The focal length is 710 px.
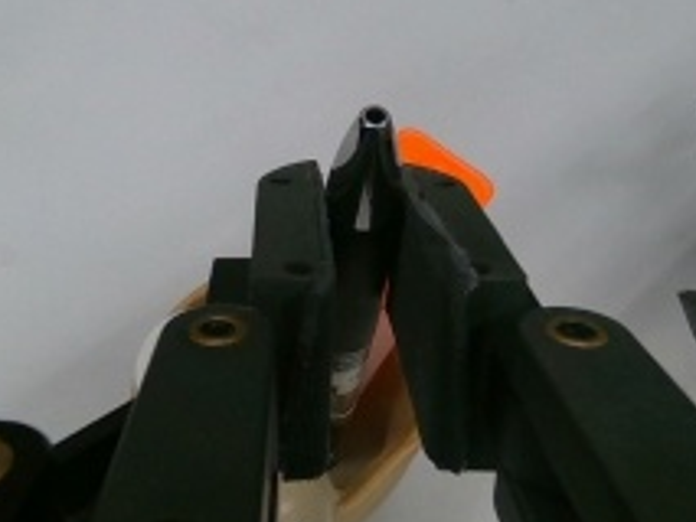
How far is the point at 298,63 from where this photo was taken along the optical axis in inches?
12.43

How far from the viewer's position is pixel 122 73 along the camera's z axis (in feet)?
0.983

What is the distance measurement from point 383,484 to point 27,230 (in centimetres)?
17.1

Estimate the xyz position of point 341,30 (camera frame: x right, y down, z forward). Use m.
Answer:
(-0.003, -0.108, 0.328)

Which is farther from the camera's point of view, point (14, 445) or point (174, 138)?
point (174, 138)

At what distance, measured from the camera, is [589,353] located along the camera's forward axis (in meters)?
0.073

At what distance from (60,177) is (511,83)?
203 millimetres

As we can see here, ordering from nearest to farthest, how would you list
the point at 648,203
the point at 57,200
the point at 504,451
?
the point at 504,451, the point at 57,200, the point at 648,203

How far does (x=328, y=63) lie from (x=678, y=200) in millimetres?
164

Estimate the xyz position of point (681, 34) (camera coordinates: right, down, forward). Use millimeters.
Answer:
(167, -115, 360)

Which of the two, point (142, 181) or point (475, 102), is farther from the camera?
point (475, 102)

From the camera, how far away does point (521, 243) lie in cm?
29.1

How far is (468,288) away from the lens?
8.5 centimetres

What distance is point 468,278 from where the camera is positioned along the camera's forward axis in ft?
0.281

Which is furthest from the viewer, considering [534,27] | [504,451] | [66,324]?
[534,27]

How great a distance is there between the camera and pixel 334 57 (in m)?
0.321

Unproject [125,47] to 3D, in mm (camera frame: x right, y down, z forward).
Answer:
(-99, -96, 306)

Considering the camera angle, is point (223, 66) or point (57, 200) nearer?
point (57, 200)

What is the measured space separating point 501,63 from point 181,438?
305 millimetres

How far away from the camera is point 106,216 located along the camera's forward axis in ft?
0.881

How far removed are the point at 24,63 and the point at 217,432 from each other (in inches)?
11.20

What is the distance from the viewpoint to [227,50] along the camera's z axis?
12.32 inches
